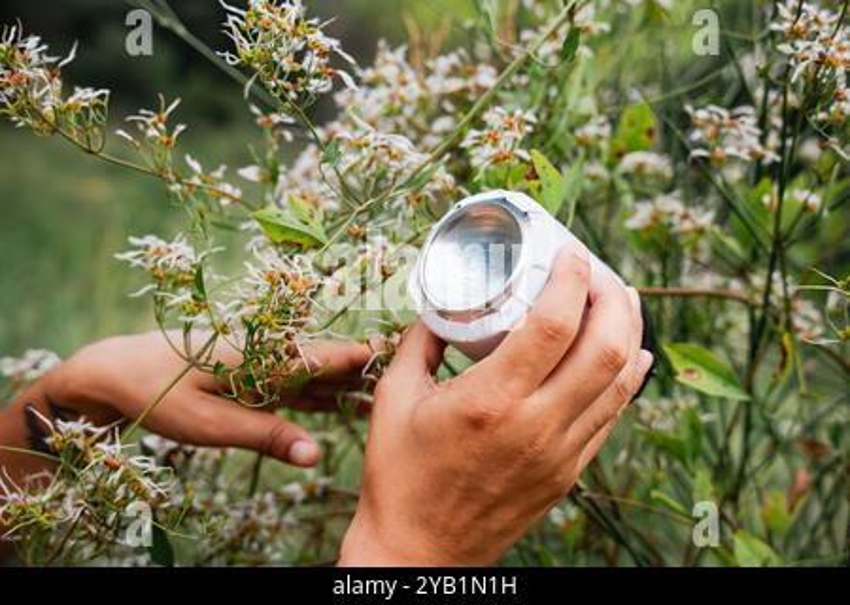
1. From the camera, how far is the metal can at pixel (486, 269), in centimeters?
In camera coordinates, the metal can at pixel (486, 269) has a depth of 74.3 centimeters.
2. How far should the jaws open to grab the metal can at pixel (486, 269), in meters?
A grasp on the metal can at pixel (486, 269) requires a jaw opening of about 0.066 meters.
